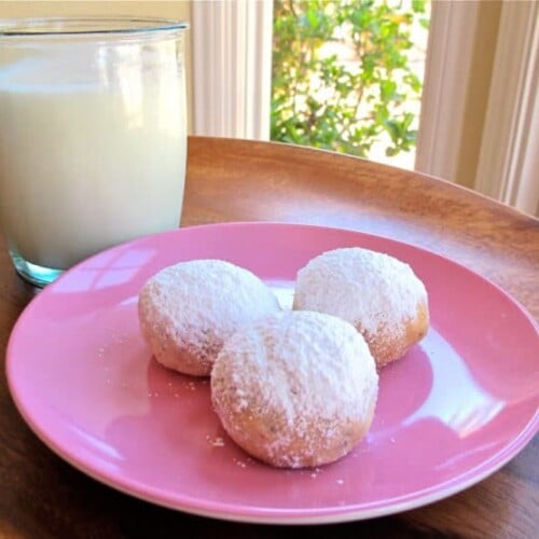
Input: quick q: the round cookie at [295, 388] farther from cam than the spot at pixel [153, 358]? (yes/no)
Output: No
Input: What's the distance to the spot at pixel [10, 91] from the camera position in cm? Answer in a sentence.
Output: The spot at pixel [10, 91] sits about 39.5 cm away.
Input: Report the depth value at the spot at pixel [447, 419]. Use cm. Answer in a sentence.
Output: I'd say 32.5 cm.
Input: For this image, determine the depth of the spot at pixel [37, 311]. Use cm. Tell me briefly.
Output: About 36.7 cm from the camera.
